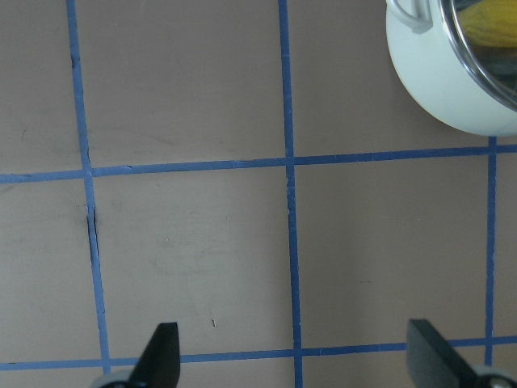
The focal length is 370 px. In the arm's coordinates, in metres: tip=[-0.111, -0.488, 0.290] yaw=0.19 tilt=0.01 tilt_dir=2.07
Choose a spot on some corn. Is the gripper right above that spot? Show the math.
Corn: pixel (489, 22)
Going straight down, the gripper lands at: (272, 220)
Error right in the picture ≈ 0.197 m
Error up in the picture ≈ 0.197 m
Picture right, in the arm's axes = (cos(yaw), sin(yaw)) = (cos(0.19), sin(0.19)) = (0.982, 0.189)
Picture up, in the arm's axes = (-sin(yaw), cos(yaw)) = (-0.189, 0.982)
Move = error right * picture right + error up * picture up = 0.197 * (0.982, 0.189) + 0.197 * (-0.189, 0.982) = (0.156, 0.231) m
Goal = tip + move = (-0.111, -0.488) + (0.156, 0.231) = (0.045, -0.257) m
Distance to move = sqrt(0.156^2 + 0.231^2) = 0.279 m
Lined up (within 0.02 m)? 0.279 >= 0.02, so no
